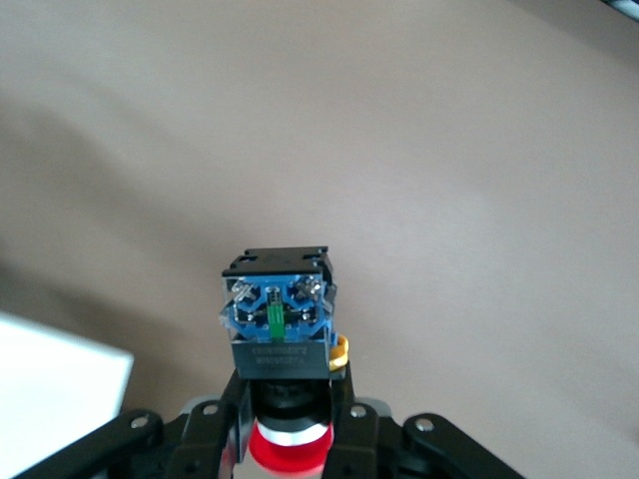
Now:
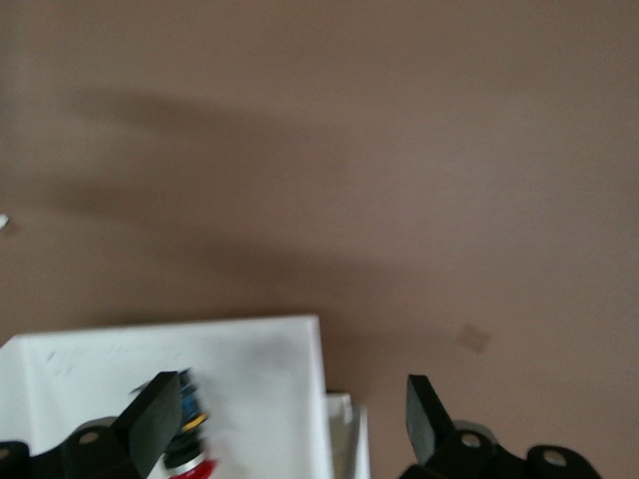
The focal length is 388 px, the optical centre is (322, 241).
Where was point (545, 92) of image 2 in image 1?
[506, 202]
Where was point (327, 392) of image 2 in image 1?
hidden
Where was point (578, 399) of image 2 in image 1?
out of view
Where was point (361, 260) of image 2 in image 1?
hidden
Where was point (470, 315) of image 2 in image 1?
hidden
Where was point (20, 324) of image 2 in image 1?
out of view
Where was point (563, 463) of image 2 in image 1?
on the gripper
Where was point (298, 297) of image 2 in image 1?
[168, 312]
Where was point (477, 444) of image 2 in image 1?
on the gripper
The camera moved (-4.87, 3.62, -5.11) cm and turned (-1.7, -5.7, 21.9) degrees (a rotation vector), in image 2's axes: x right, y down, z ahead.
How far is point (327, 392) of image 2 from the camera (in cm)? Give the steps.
Match in image 1: hidden, so can't triangulate
Depth ≈ 43.1 cm
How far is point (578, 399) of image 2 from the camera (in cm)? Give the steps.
Match in image 1: out of view, so can't triangulate
Depth ≈ 39.4 cm
